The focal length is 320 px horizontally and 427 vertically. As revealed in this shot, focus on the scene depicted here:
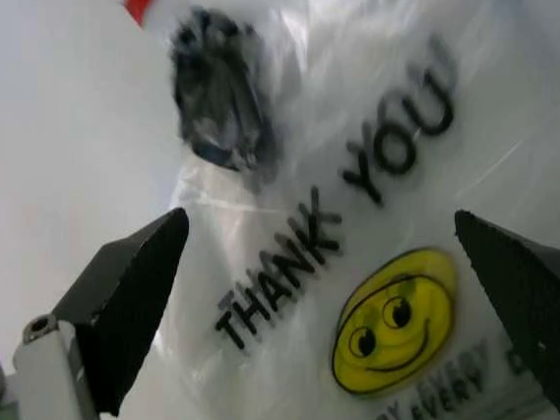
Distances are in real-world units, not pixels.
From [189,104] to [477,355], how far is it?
0.857 feet

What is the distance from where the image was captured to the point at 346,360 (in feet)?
0.874

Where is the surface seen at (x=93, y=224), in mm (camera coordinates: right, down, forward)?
(-223, 13, 385)

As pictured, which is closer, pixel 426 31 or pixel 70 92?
pixel 426 31

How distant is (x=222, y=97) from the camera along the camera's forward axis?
238 mm

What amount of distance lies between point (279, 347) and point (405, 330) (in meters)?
0.108

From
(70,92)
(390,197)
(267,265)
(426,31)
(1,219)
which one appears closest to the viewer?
(426,31)

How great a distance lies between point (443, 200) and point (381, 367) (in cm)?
11.4

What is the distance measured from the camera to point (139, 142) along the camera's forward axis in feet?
1.088

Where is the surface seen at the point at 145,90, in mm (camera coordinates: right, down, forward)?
(-132, -87, 314)

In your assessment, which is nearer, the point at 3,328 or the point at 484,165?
the point at 484,165

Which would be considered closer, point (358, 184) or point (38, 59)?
point (358, 184)

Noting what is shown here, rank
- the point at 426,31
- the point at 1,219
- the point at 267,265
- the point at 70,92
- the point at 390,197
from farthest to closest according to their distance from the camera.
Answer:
the point at 1,219, the point at 70,92, the point at 267,265, the point at 390,197, the point at 426,31

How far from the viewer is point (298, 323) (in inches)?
10.74

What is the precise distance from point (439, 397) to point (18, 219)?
52.1cm

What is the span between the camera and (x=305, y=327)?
0.272m

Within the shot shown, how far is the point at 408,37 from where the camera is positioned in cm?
19.7

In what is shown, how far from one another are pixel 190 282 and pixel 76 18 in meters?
0.231

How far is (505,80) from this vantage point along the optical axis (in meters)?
0.184

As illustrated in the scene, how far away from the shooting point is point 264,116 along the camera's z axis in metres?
0.239

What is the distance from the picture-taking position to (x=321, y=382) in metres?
0.276

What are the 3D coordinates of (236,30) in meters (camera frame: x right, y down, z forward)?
(-0.033, -0.103, 0.244)

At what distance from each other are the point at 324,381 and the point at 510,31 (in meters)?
0.231
